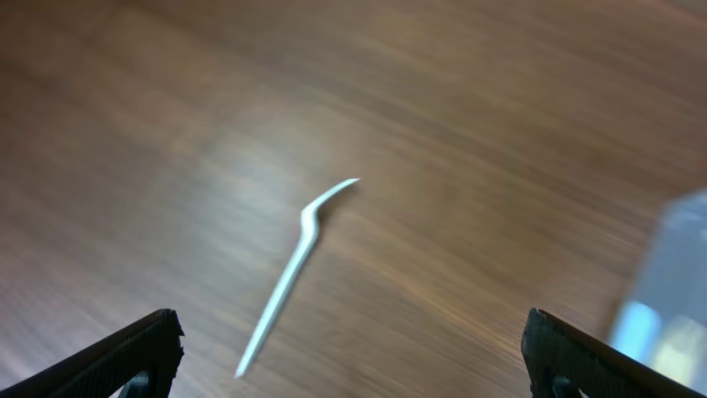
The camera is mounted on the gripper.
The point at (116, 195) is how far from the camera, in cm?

Roughly 29.6 centimetres

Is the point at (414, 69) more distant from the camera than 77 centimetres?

No

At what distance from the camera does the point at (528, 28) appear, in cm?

Roughly 34.4 centimetres

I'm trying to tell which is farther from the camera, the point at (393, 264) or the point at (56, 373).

The point at (393, 264)

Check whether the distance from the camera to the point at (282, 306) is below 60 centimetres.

Yes

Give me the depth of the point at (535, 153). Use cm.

Roughly 30.8 centimetres

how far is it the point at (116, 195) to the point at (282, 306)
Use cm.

Roughly 16.8 centimetres

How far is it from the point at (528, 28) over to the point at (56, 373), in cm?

Roughly 40.8 centimetres

